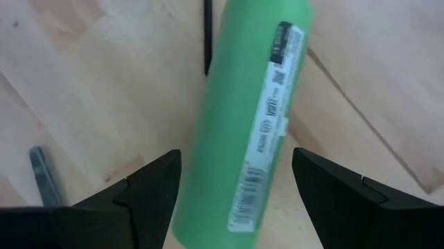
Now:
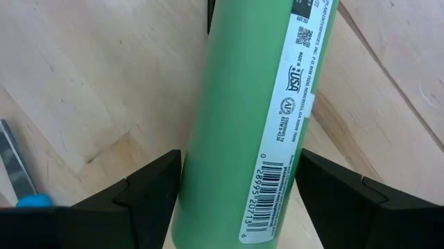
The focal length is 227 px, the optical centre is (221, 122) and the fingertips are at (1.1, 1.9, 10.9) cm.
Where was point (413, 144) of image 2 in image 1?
[377, 159]
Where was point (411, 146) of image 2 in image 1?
[375, 161]
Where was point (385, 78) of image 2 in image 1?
[349, 106]
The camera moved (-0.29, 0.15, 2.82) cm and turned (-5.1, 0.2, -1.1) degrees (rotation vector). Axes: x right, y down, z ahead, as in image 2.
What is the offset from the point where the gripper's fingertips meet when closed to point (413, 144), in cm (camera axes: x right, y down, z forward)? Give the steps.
In image 1: (377, 159)
Lens distortion: small
Corrected for the turn = (377, 159) rotated by (5.1, -0.2, 1.1) degrees = (374, 141)
Shift in x = 374 − 413 = -39 px
Pixels from centre = 374 − 221 = 153 px
Depth = (focal length × move right − pixels from centre × move ahead) ÷ shift = (227 × (-0.29) − 153 × 2.82) ÷ (-39) = (-65.83 − 431.46) ÷ (-39) = -497.29 ÷ (-39) = 12.8 cm
Right of the camera ≈ 11.0 cm
Down from the camera ≈ 1.3 cm
Offset = (right, down, depth) − fingertips = (11.0, 1.3, 12.8) − (1.1, 1.9, 10.9) = (9.9, -0.6, 1.9) cm
Between the fingers? no
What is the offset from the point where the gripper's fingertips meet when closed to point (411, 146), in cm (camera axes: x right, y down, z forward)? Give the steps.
In image 1: (375, 161)
Lens distortion: small
Corrected for the turn = (375, 161) rotated by (5.1, -0.2, 1.1) degrees = (371, 143)
Shift in x = 371 − 411 = -40 px
Pixels from centre = 371 − 221 = 150 px
Depth = (focal length × move right − pixels from centre × move ahead) ÷ shift = (227 × (-0.29) − 150 × 2.82) ÷ (-40) = (-65.83 − 423) ÷ (-40) = -488.83 ÷ (-40) = 12.2 cm
Right of the camera ≈ 10.4 cm
Down from the camera ≈ 1.3 cm
Offset = (right, down, depth) − fingertips = (10.4, 1.3, 12.2) − (1.1, 1.9, 10.9) = (9.3, -0.6, 1.3) cm
Between the fingers? no
